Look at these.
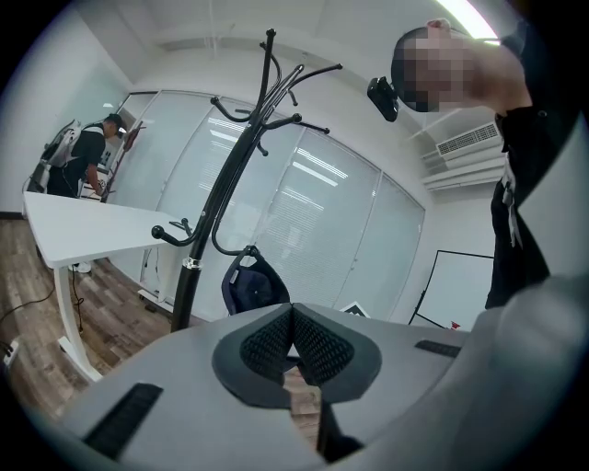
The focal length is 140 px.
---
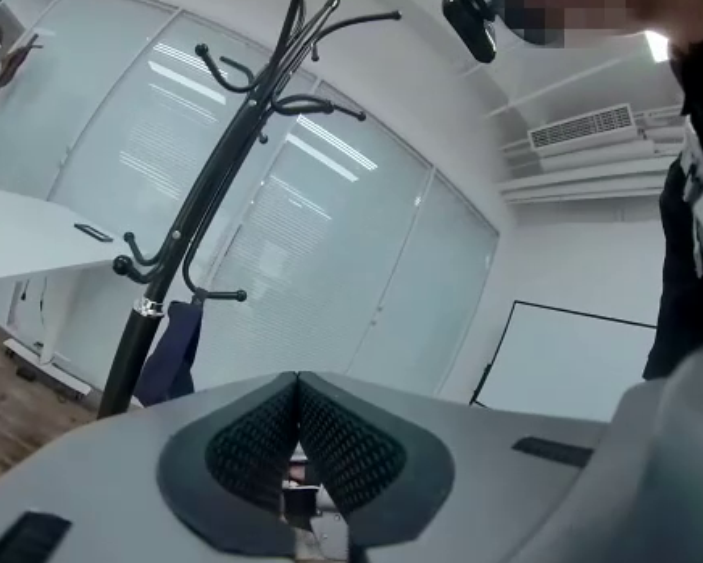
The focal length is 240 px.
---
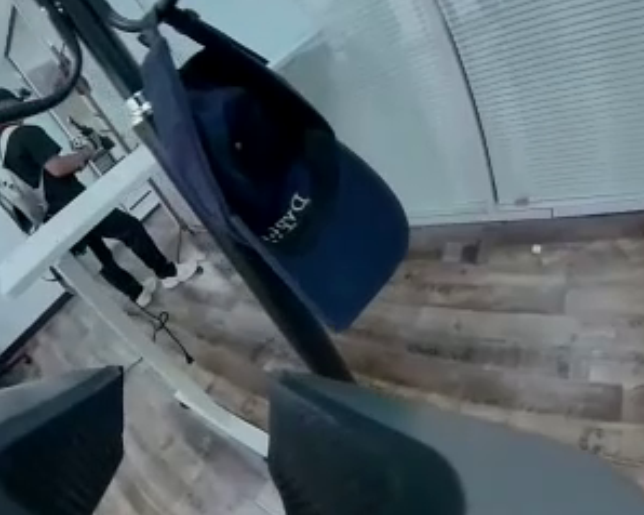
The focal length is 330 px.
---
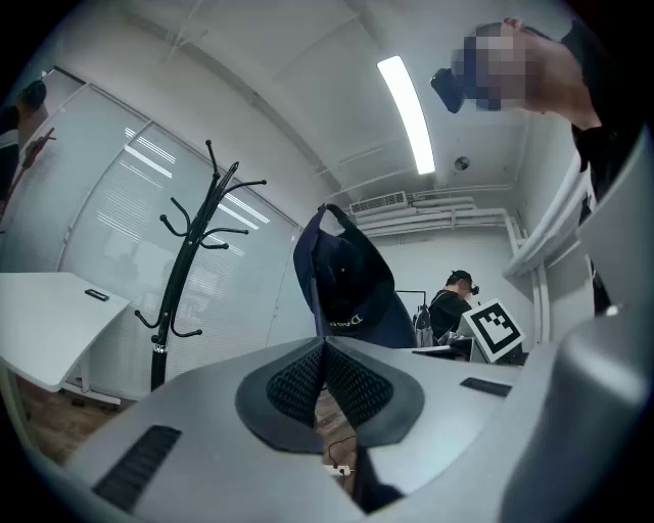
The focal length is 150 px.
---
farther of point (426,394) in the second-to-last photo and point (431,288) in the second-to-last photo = point (431,288) in the second-to-last photo
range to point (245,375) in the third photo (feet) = 4.0
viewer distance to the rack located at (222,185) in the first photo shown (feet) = 0.9
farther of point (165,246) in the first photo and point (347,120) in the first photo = point (347,120) in the first photo
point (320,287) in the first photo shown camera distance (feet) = 4.5
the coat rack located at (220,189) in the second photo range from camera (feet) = 1.0
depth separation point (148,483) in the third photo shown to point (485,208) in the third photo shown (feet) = 1.2
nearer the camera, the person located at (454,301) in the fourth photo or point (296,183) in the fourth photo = person located at (454,301) in the fourth photo
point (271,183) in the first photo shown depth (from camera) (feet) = 4.1
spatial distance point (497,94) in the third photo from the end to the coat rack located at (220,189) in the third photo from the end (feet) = 8.6
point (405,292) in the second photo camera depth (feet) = 5.7
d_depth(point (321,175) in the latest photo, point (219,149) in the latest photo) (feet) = 3.9
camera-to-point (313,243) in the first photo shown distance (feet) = 4.4
